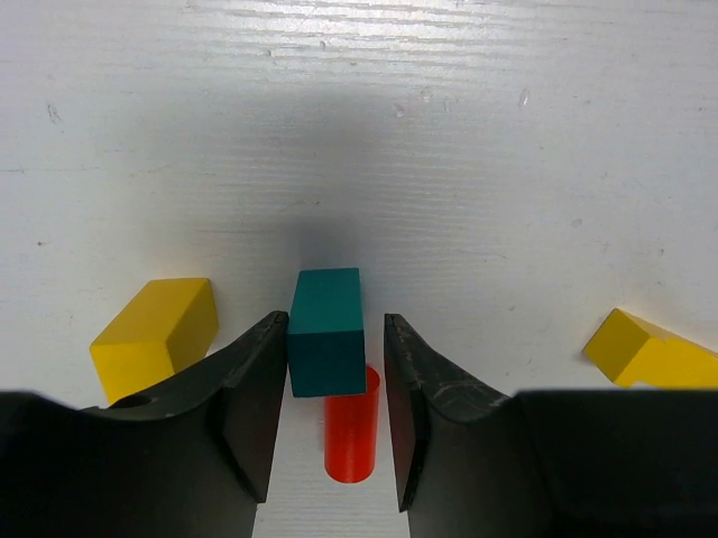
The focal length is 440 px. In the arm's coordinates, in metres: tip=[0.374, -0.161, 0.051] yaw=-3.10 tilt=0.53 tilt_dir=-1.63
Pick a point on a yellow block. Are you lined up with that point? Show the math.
Yellow block: pixel (157, 334)
Where the gripper would land: (334, 322)
Gap right in the picture ≈ -0.057 m
Gap up in the picture ≈ 0.000 m
Picture right, in the arm's axes = (cos(yaw), sin(yaw)) = (cos(-3.10), sin(-3.10)) = (-0.999, -0.042)
Picture up, in the arm's axes = (-sin(yaw), cos(yaw)) = (0.042, -0.999)
Move = gap right · picture right + gap up · picture up = -0.057 · (-0.999, -0.042) + 0.000 · (0.042, -0.999) = (0.057, 0.002) m
Goal = tip + move = (0.374, -0.161) + (0.057, 0.002) = (0.431, -0.159) m
Length of the move = √(0.057² + 0.002²) = 0.057 m
Lined up (within 0.02 m)? 0.057 ≥ 0.02, so no
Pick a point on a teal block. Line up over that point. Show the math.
Teal block: pixel (327, 331)
Where the gripper would land: (334, 322)
Gap right in the picture ≈ -0.003 m
Gap up in the picture ≈ 0.003 m
Picture right, in the arm's axes = (cos(yaw), sin(yaw)) = (cos(-3.10), sin(-3.10)) = (-0.999, -0.042)
Picture up, in the arm's axes = (-sin(yaw), cos(yaw)) = (0.042, -0.999)
Move = gap right · picture right + gap up · picture up = -0.003 · (-0.999, -0.042) + 0.003 · (0.042, -0.999) = (0.003, -0.003) m
Goal = tip + move = (0.374, -0.161) + (0.003, -0.003) = (0.377, -0.164) m
Length of the move = √(0.003² + (-0.003)²) = 0.004 m
Lined up to begin with (within 0.02 m)? 0.004 < 0.02, so yes
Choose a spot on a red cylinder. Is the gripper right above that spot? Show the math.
Red cylinder: pixel (350, 443)
Where the gripper would land: (334, 322)
Gap right in the picture ≈ 0.006 m
Gap up in the picture ≈ -0.068 m
Picture right, in the arm's axes = (cos(yaw), sin(yaw)) = (cos(-3.10), sin(-3.10)) = (-0.999, -0.042)
Picture up, in the arm's axes = (-sin(yaw), cos(yaw)) = (0.042, -0.999)
Move = gap right · picture right + gap up · picture up = 0.006 · (-0.999, -0.042) + (-0.068) · (0.042, -0.999) = (-0.009, 0.068) m
Goal = tip + move = (0.374, -0.161) + (-0.009, 0.068) = (0.365, -0.093) m
Length of the move = √((-0.009)² + 0.068²) = 0.069 m
Lined up (within 0.02 m)? 0.069 ≥ 0.02, so no
